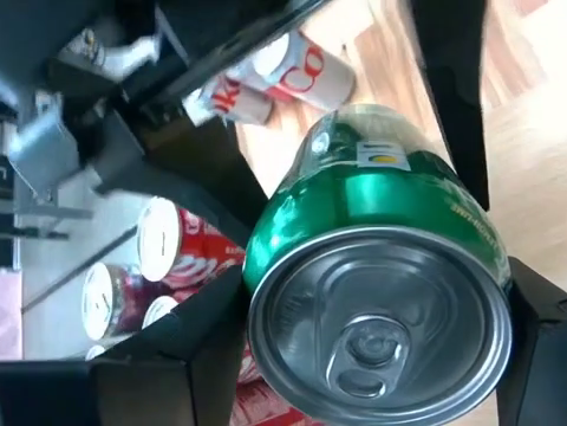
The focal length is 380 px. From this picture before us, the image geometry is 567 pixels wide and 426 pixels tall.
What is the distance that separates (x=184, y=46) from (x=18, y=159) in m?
0.069

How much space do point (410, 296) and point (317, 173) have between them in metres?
0.035

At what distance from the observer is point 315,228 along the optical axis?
76 millimetres

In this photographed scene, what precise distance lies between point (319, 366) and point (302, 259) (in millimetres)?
26

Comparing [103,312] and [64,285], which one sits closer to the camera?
[103,312]

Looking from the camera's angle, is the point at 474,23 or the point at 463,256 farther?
the point at 474,23

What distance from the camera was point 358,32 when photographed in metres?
0.495

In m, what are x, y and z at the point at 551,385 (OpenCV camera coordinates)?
(0.045, 0.029, 0.063)

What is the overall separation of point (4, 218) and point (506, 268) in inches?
160.48

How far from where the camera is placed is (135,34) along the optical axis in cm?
10.5

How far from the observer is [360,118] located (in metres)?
0.124

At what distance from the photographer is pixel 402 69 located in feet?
1.450

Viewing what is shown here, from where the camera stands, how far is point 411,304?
76 mm

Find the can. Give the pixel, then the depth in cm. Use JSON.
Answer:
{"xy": [380, 284], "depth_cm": 7.6}

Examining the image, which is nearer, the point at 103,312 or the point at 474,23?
the point at 474,23

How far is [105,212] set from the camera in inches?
121.74

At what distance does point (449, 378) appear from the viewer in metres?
0.081

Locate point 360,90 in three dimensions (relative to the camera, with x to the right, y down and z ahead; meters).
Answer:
(0.098, -0.154, 0.481)
